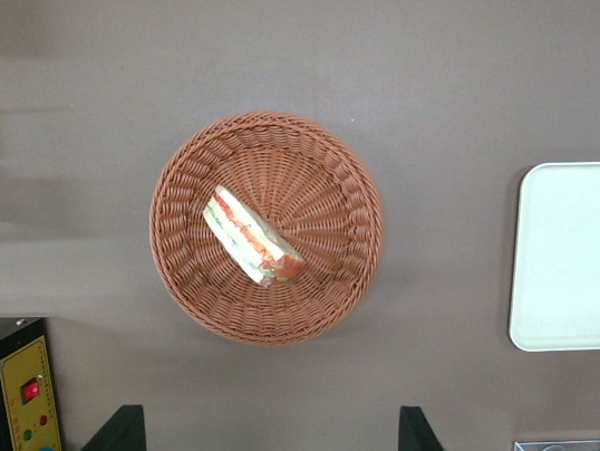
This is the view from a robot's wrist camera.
To be aimed dead at the sandwich at (252, 237), I should move in my camera view up.
From the fingertips, the distance to the basket at (187, 296) comes to 43 cm.
The forward distance from the fingertips along the tool axis to the sandwich at (252, 237) is 34 cm.
From the hand's current position, the sandwich at (252, 237) is to the left.
